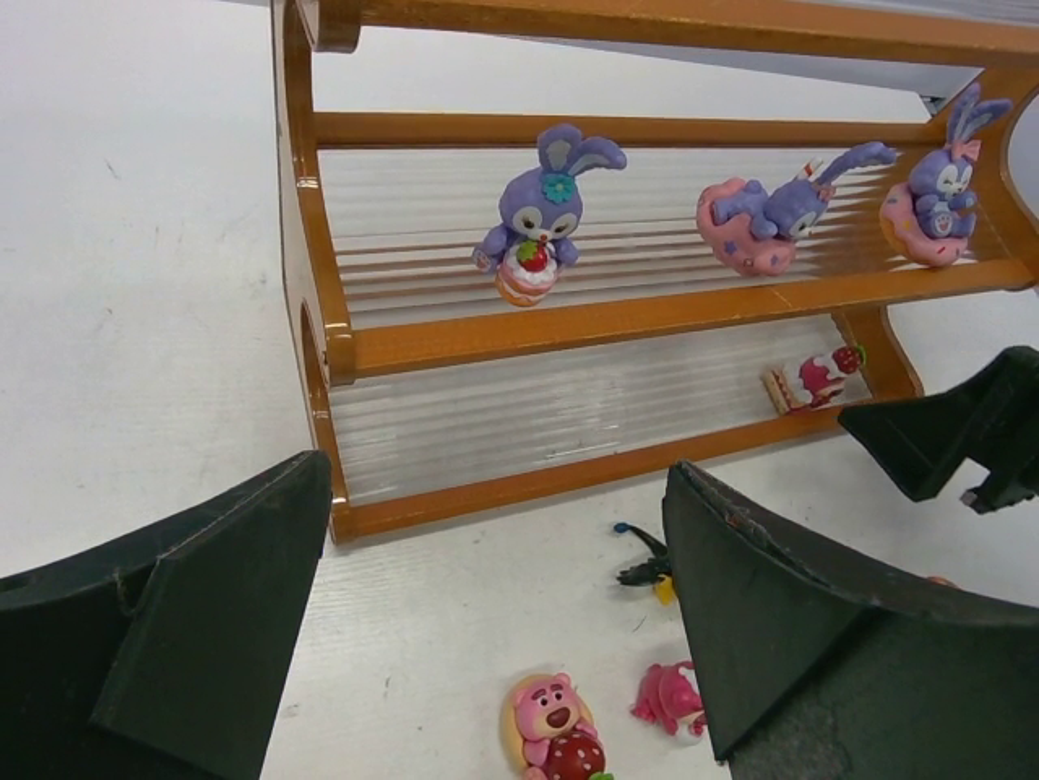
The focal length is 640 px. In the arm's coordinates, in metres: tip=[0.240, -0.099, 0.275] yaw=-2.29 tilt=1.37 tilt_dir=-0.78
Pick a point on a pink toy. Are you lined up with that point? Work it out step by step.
Pink toy: at (669, 702)
Spot straight below the gripper: (377, 621)
Offset right in the image ~ 0.168 m
Offset up in the image ~ -0.040 m
Image right, in the arm's axes = (cos(yaw), sin(yaw)) = (cos(-2.29), sin(-2.29)) = (-0.659, -0.752)
Image up, in the arm's axes = (-sin(yaw), cos(yaw)) = (0.752, -0.659)
Move = offset right * image right + offset up * image up = 0.168 * (-0.659, -0.752) + (-0.040) * (0.752, -0.659) = (-0.141, -0.100) m
New position = tip + move = (0.240, -0.099) + (-0.141, -0.100) = (0.099, -0.199) m
Length of the move = sqrt((-0.141)**2 + (-0.100)**2) = 0.173 m
Lined up (within 0.02 m)? 0.173 >= 0.02, so no
